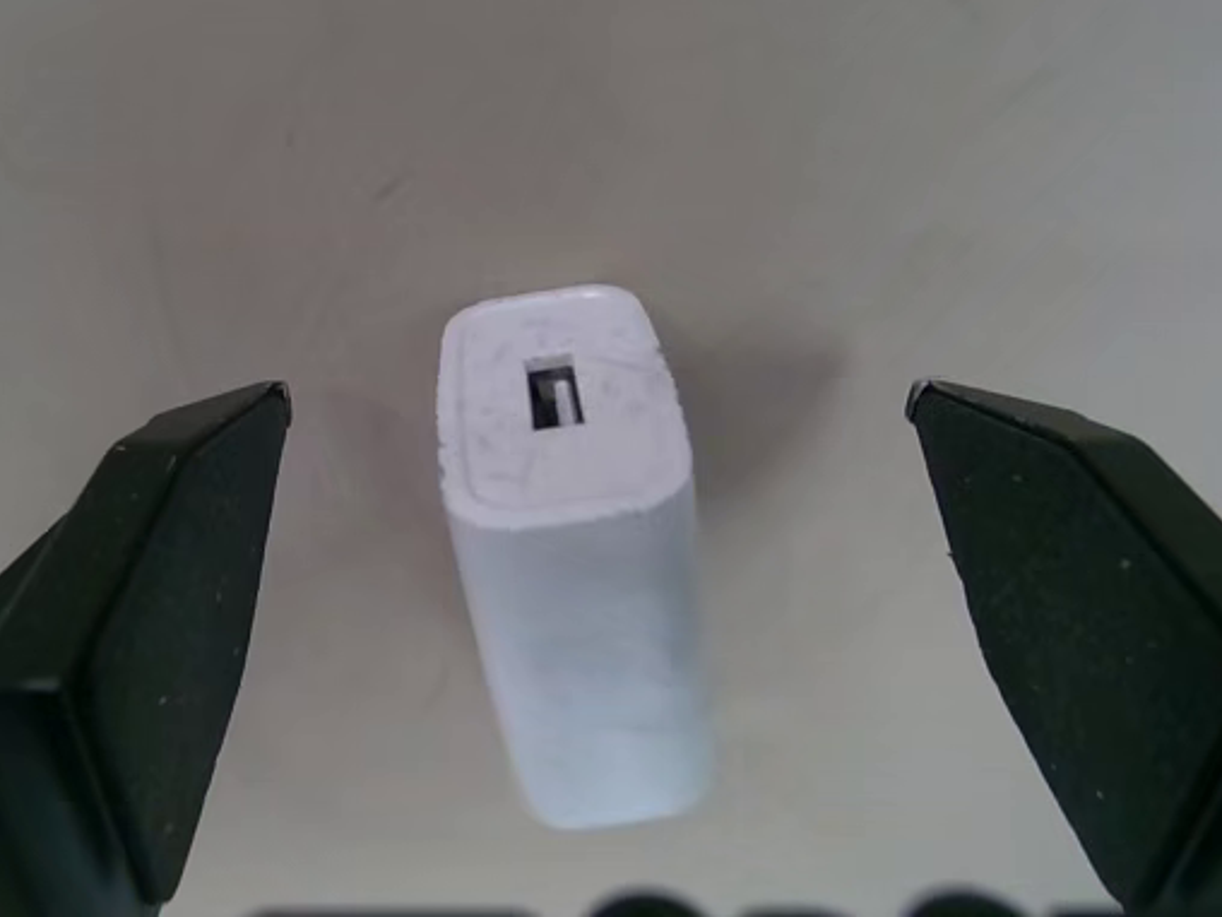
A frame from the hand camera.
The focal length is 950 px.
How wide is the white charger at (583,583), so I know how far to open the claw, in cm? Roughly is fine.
~2 centimeters
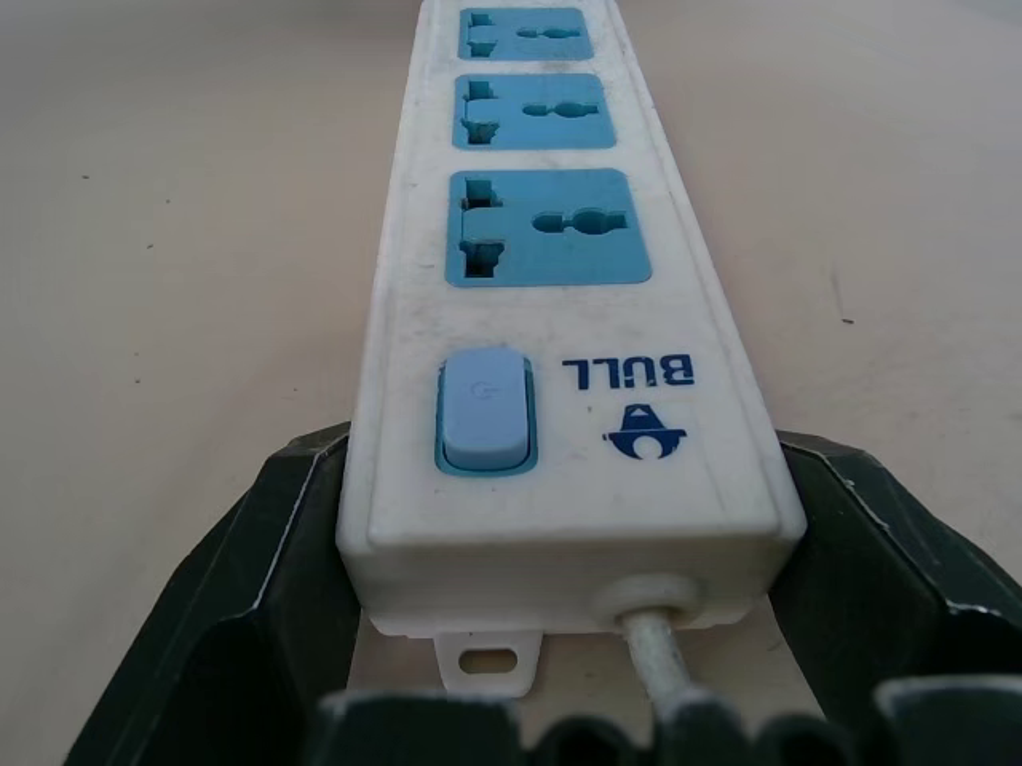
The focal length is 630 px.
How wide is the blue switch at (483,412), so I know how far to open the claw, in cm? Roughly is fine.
~1 centimeter
